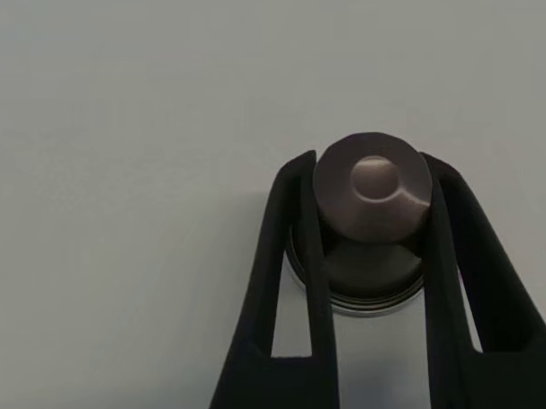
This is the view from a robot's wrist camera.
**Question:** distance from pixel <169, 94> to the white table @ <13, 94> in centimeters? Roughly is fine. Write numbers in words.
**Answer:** Four centimetres.

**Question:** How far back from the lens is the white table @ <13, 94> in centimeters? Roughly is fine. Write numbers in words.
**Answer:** Sixteen centimetres.

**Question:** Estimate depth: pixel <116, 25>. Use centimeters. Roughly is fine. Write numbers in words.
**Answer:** Sixteen centimetres.

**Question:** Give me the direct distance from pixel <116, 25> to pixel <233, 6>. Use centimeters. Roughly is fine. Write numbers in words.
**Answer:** Three centimetres.

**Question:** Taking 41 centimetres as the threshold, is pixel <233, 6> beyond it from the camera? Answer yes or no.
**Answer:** No.

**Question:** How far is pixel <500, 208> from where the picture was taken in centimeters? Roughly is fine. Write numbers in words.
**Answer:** Fourteen centimetres.

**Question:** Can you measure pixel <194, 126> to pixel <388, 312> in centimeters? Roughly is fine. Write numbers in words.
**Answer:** Seven centimetres.

